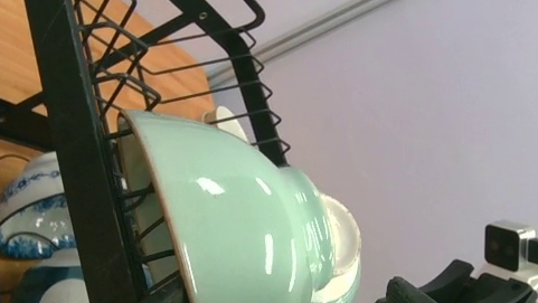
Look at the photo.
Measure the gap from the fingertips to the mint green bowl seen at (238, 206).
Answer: 28 millimeters.
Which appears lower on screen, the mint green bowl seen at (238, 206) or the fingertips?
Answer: The fingertips.
